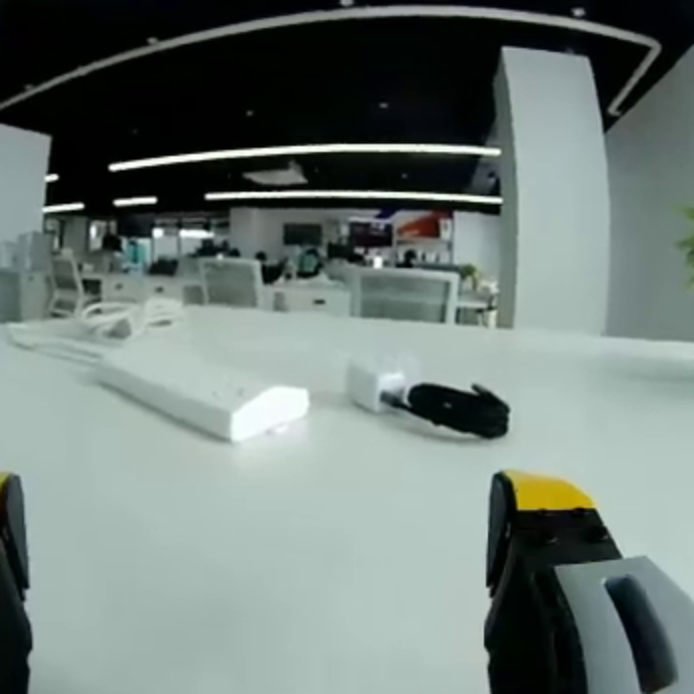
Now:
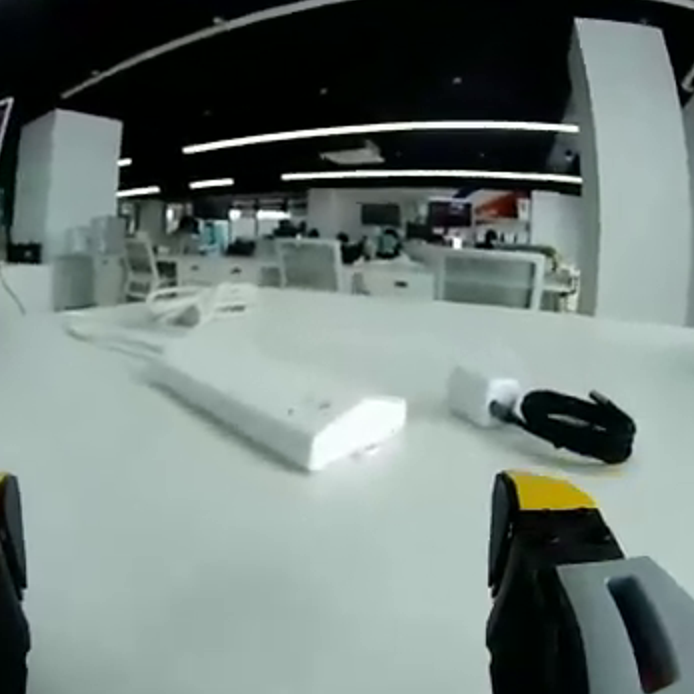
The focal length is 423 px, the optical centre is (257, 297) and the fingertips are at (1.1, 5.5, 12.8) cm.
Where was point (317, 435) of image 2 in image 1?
[235, 412]
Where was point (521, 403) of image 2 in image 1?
[408, 393]
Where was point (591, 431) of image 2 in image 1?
[468, 412]
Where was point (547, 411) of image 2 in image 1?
[432, 399]
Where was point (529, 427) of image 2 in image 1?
[413, 410]
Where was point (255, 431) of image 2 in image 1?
[187, 415]
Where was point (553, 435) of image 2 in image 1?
[434, 415]
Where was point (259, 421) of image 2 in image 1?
[190, 406]
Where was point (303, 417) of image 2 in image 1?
[225, 399]
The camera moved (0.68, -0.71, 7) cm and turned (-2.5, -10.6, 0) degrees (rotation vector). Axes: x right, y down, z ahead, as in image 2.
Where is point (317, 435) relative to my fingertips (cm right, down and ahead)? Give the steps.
In image 1: (235, 412)
Lens distortion: small
Without the rotation = (235, 412) rotated by (2.5, 10.6, 0) degrees = (313, 393)
Disparity in y = 393 - 435 = -42 px
Pixels from centre = 393 - 297 = 96 px
Depth = (focal length · move down - pixels from centre · move ahead) / disparity = (423 · (-0.71) - 96 · 7) / (-42) = (-300.33 - 672) / (-42) = -972.33 / (-42) = 23.2 cm
Right of the camera ≈ 3.4 cm
Down from the camera ≈ 7.9 cm
From the fingertips = (right, down, depth) - fingertips = (3.4, 7.9, 23.2) - (1.1, 5.5, 12.8) = (2.3, 2.4, 10.4) cm
If I closed now, would that point be between the fingertips? no
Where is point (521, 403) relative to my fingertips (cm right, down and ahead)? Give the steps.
In image 1: (408, 393)
Lens distortion: too large to triangulate
Depth ≈ 25.3 cm
Right of the camera ≈ 18.8 cm
Down from the camera ≈ 7.6 cm
From the fingertips = (right, down, depth) - fingertips = (18.8, 7.6, 25.3) - (1.1, 5.5, 12.8) = (17.7, 2.1, 12.5) cm
If I closed now, would that point be between the fingertips? no
